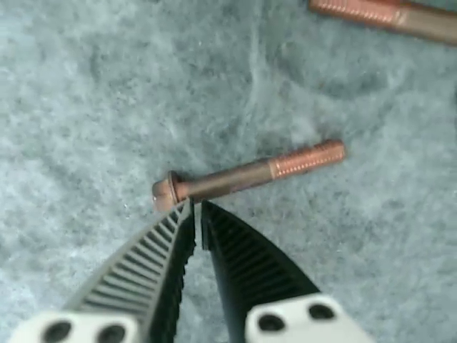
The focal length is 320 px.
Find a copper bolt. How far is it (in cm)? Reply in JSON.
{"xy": [250, 174], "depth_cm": 13.3}
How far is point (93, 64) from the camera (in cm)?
11.8
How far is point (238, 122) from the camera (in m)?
0.128
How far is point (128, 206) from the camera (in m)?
0.144
